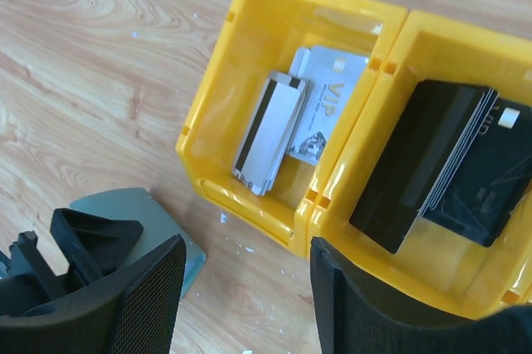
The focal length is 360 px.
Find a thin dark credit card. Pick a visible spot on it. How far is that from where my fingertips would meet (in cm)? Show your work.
Where the fingertips would meet: pixel (247, 246), depth ≈ 14.9 cm
Thin dark credit card: pixel (518, 134), depth ≈ 22.7 cm
Forward = object depth - fingertip depth = 22.7 - 14.9 = 7.8 cm
Right of the fingertips ≈ 16.9 cm
Down from the fingertips ≈ -6.1 cm
Total distance = sqrt(forward^2 + right^2 + down^2) = sqrt(7.8^2 + 16.9^2 + (-6.1)^2) = 19.6 cm
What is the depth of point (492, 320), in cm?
3.8
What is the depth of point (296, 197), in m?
0.32
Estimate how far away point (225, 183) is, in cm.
31.2
